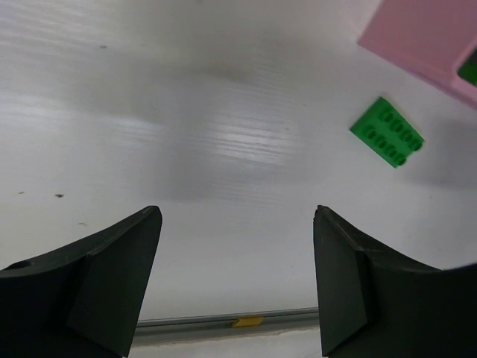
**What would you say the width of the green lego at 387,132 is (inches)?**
1.2

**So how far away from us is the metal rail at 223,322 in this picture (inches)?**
13.9

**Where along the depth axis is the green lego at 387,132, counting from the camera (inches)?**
8.7

